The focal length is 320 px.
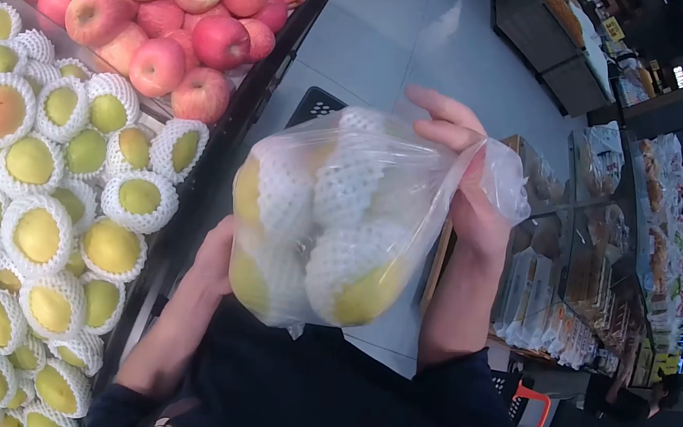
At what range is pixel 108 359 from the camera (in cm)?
32.3

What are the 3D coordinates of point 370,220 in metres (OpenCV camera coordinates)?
(0.020, 0.005, 0.217)

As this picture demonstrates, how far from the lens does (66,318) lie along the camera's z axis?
9.79 inches

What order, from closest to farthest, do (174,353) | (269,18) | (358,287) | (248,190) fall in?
(358,287), (248,190), (174,353), (269,18)

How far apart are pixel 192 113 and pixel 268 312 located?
0.952 feet

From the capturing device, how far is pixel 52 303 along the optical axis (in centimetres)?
23.6

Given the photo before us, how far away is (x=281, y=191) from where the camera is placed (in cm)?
21.8

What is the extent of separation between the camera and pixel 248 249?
9.65 inches

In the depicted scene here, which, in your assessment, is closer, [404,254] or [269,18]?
[404,254]

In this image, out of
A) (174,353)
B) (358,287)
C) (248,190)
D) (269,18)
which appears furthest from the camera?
(269,18)

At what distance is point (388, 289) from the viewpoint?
0.728 feet

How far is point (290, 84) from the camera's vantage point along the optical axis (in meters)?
1.535

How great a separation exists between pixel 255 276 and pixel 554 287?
137.7 cm

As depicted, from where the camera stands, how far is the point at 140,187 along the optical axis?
0.344 m

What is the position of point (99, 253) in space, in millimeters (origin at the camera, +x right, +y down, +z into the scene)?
(-295, 49, 308)

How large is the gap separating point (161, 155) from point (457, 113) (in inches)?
13.66

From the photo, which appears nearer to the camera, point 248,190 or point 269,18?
point 248,190

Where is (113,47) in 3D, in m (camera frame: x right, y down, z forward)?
(-0.297, -0.231, 0.306)

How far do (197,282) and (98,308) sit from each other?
0.148 m

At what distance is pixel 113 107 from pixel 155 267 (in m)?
0.257

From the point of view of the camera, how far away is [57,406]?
0.777 ft

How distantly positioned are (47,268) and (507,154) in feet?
1.409
